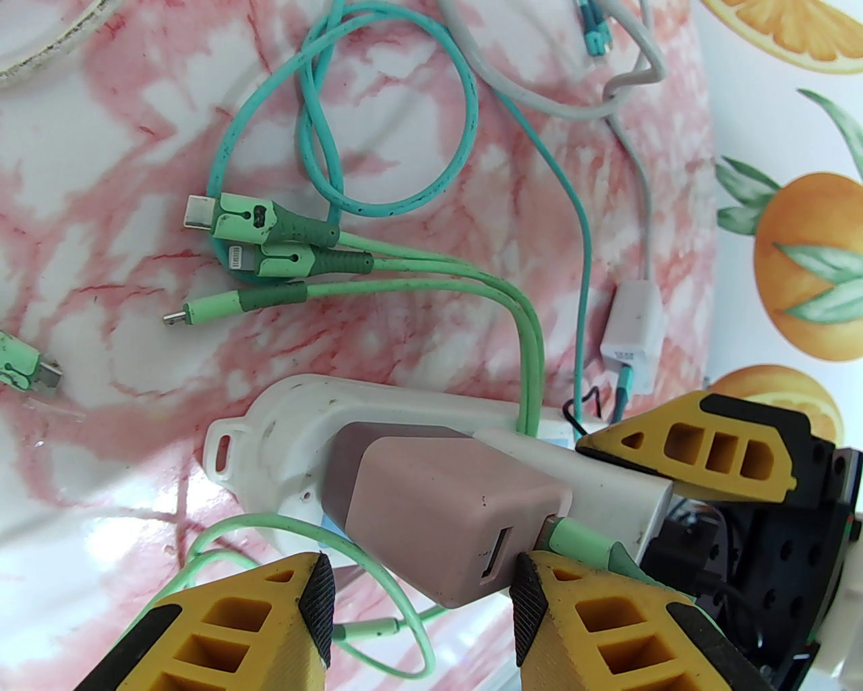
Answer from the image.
If the arm was aimed at the white socket strip at (x=283, y=418) but stopped at the white charger at (x=631, y=338), on which side of its target did it miss, right or left?
right
If the photo were flipped upside down, which of the dusty-pink USB plug at (x=444, y=499) or the white charger at (x=631, y=338) would end up nearer the top edge?
the dusty-pink USB plug
If the true camera distance of the dusty-pink USB plug at (x=444, y=499) were mistakenly recorded as the distance of the white charger at (x=631, y=338), would the recorded value for the white charger at (x=631, y=338) be too high or too low?
too low
A hand reaching in from which edge of the photo is less likely to knock the white socket strip at (x=283, y=418), right or left?
right
Seen through the back of a slide of this image, which side holds the white charger at (x=631, y=338), right or left?
left
Would a line sliding down from the top of the photo reach the dusty-pink USB plug at (x=444, y=499) before the white charger at (x=631, y=338)?
no
